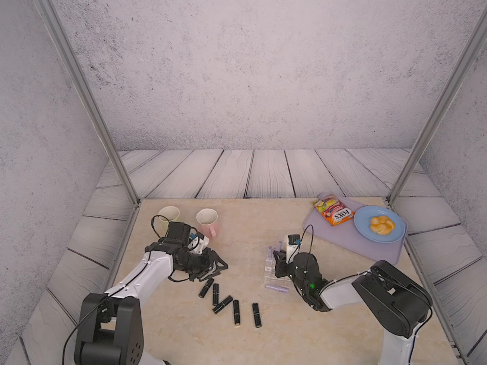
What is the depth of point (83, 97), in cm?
88.6
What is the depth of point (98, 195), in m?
0.988
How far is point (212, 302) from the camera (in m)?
0.916
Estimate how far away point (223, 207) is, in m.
1.218
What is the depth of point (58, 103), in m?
0.783
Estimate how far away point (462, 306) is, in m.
0.875
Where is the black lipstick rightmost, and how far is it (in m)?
(256, 313), 0.882 m
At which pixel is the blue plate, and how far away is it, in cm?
(376, 223), 109.7 cm
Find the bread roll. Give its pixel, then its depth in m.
(382, 225), 1.089 m
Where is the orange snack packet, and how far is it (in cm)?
(336, 213), 113.5 cm
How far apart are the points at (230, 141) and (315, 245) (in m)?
0.527
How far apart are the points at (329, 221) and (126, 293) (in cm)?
86.3
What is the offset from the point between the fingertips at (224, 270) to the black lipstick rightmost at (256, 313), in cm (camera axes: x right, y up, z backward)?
10.5, -14.3, -1.8
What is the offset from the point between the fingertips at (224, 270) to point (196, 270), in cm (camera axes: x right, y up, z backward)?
-7.2, 1.6, 9.0
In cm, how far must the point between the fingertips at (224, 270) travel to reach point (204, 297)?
14.6
